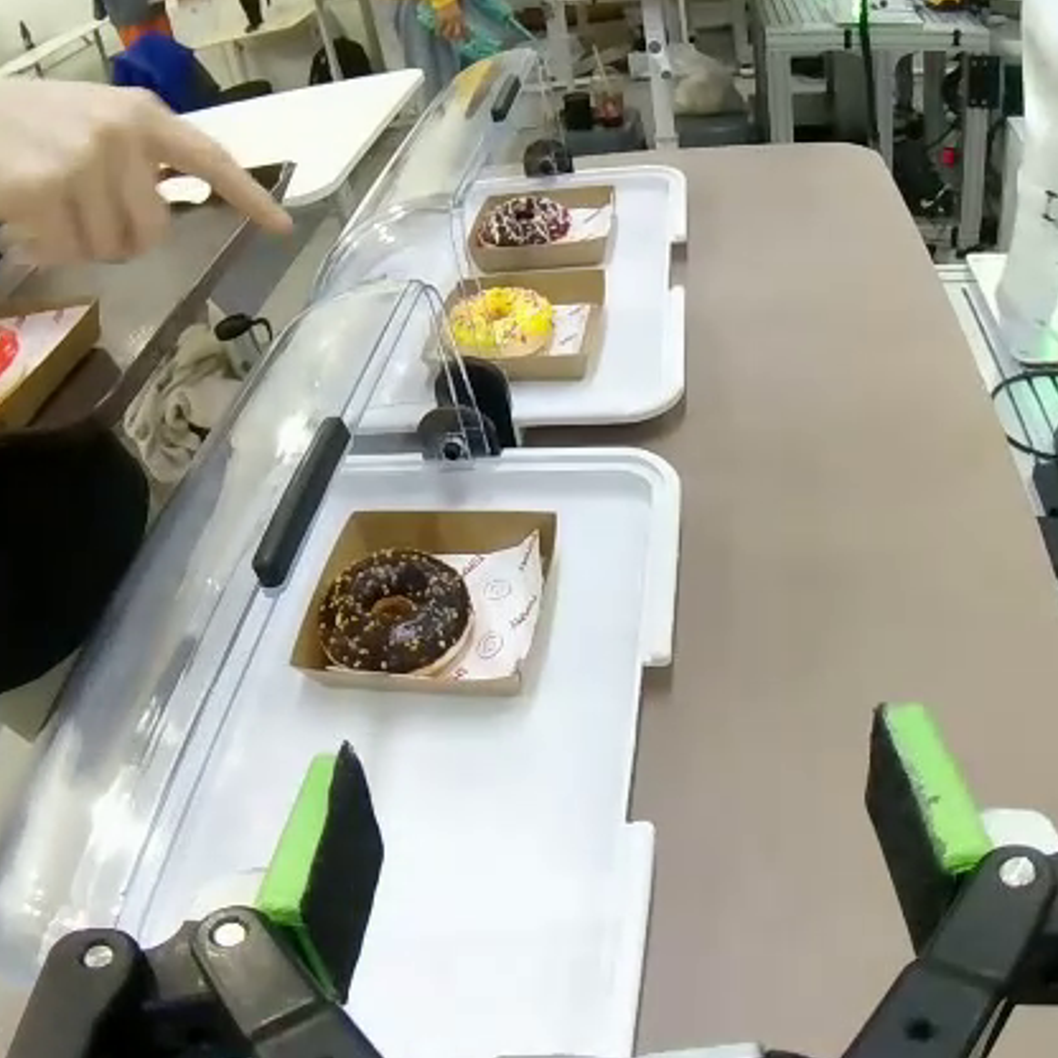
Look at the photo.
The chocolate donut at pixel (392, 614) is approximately 9.1 centimetres in width.
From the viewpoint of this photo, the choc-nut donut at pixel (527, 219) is 89.5 centimetres away.
